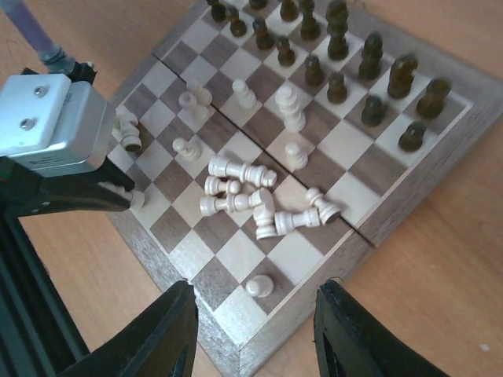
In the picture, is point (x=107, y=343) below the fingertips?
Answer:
yes
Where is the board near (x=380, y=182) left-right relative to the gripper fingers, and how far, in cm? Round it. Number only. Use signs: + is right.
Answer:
9
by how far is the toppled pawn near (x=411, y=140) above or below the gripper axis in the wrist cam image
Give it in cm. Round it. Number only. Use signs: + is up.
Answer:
1
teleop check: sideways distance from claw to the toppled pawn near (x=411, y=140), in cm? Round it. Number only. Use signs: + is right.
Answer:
10
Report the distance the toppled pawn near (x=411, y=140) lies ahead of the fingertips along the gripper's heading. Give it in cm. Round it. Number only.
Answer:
13
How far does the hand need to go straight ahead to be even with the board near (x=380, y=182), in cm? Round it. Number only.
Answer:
13
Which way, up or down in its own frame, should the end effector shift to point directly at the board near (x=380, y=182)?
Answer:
down
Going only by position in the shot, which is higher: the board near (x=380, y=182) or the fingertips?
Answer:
the board near (x=380, y=182)
